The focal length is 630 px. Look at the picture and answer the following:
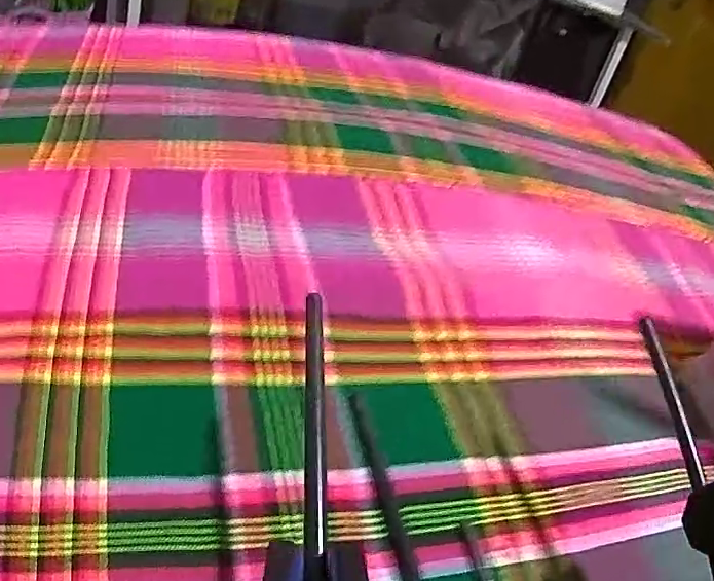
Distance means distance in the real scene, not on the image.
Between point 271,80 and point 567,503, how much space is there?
13.08 inches

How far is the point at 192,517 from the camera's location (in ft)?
0.542

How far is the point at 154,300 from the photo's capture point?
0.740 ft

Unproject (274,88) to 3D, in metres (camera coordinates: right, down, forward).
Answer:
(-0.053, -0.136, 0.406)

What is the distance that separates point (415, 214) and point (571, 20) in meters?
1.463

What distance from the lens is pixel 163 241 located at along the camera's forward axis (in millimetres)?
254

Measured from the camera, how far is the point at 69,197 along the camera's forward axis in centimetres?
26.2

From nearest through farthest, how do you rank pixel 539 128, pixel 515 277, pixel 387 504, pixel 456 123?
pixel 387 504 → pixel 515 277 → pixel 456 123 → pixel 539 128

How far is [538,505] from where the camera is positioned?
20.1cm

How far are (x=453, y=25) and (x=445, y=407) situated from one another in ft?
4.901

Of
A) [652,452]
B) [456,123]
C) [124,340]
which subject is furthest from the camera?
[456,123]

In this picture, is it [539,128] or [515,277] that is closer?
[515,277]

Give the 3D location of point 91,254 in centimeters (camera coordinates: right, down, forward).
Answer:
(-10.5, -1.7, 23.7)

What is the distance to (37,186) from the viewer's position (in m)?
0.263

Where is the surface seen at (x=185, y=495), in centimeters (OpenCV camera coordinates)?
(-5.0, 5.8, 17.0)

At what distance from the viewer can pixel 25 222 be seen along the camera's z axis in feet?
0.795

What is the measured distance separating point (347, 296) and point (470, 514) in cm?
10.2

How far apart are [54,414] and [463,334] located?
16.0 cm

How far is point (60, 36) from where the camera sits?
0.423m

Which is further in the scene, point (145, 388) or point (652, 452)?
point (652, 452)

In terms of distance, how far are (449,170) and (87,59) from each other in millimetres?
257

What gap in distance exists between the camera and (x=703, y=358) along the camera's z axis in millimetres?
285

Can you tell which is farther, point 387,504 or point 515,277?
point 515,277
